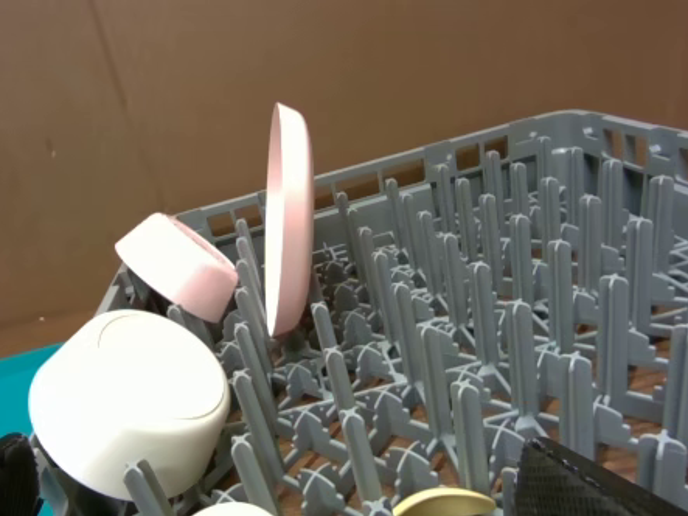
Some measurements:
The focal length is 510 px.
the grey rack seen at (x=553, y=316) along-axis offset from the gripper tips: 24.0 cm.
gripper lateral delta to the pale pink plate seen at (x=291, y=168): Right 0.9 cm.
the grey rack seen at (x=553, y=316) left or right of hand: Right.
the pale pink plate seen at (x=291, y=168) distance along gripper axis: 26.1 cm.
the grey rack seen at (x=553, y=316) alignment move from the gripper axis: Right 19.5 cm / down 10.0 cm.
